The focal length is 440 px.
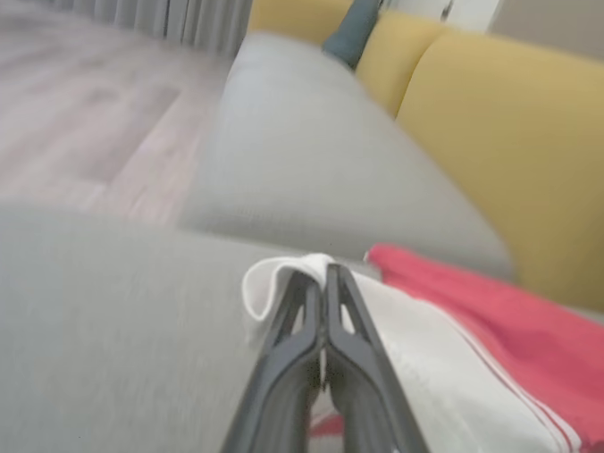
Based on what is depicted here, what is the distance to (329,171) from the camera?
757mm

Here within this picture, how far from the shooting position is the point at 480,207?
0.949 meters

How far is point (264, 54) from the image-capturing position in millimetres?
1807

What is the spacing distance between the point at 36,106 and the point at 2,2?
6.682 ft

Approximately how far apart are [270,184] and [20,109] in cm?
129.2

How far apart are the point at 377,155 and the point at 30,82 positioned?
1.575 metres

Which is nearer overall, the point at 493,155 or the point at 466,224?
the point at 466,224

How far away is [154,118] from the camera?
1841 mm

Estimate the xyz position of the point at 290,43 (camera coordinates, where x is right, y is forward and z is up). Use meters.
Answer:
(-0.057, 2.375, 0.984)

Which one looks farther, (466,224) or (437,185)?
(437,185)

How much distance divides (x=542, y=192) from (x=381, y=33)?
5.020ft

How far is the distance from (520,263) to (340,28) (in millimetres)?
2008

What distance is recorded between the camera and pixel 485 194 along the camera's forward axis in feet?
3.096

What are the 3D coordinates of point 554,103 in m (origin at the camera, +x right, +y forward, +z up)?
(0.481, 0.811, 0.236)

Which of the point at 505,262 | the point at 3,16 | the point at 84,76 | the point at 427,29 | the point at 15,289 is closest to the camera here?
the point at 15,289

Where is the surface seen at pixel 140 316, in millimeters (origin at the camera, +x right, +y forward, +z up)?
(-121, 331, -68)

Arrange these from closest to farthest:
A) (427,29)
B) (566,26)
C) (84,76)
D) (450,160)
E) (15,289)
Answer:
(15,289) < (450,160) < (566,26) < (427,29) < (84,76)

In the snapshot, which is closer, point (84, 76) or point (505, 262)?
point (505, 262)

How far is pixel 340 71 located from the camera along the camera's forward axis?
6.791 feet

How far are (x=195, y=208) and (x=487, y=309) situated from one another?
0.456 metres

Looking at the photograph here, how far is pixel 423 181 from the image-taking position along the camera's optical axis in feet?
2.920

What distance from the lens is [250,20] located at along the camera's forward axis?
8.966 ft

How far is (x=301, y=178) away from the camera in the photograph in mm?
711
